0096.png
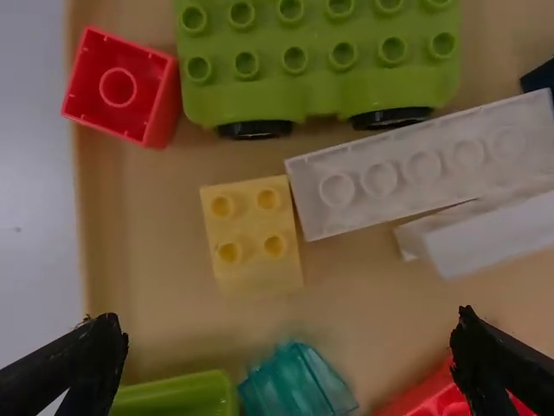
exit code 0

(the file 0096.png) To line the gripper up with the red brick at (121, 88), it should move 61 mm to the left and 59 mm up.
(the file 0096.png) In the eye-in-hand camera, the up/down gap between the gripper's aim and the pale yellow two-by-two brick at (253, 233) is 13 mm up.
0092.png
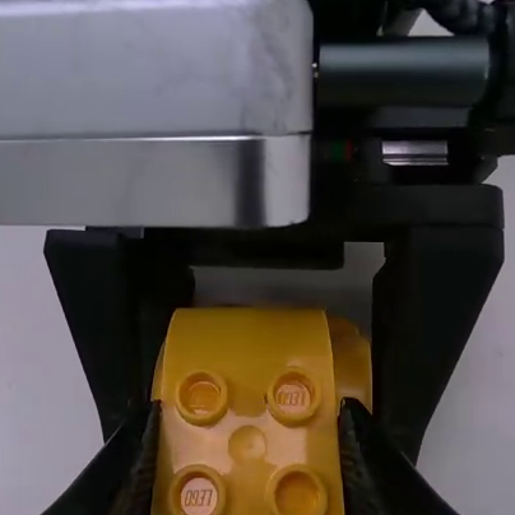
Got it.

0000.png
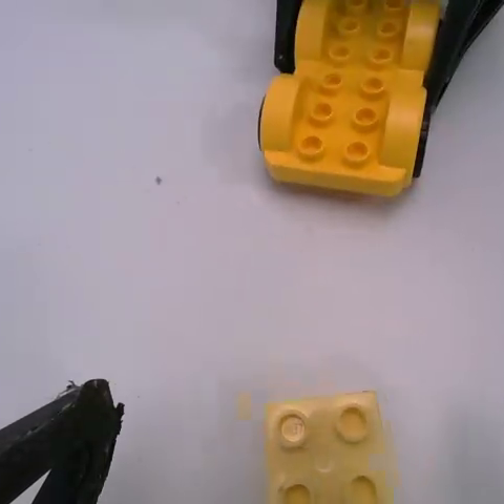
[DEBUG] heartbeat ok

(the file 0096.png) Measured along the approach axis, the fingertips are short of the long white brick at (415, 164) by 51 mm.
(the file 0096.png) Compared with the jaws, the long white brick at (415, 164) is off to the right.
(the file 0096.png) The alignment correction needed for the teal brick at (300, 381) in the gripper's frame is 6 mm to the right and 53 mm down.
